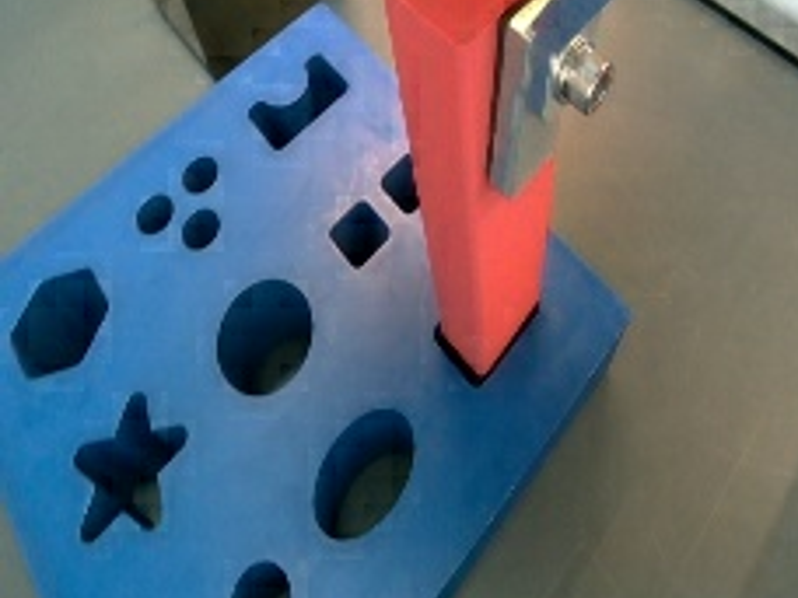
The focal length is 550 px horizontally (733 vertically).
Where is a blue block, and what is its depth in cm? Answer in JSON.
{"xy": [222, 368], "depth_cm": 24.0}
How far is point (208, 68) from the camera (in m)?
0.373
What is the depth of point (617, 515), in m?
0.254
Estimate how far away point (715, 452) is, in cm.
26.5
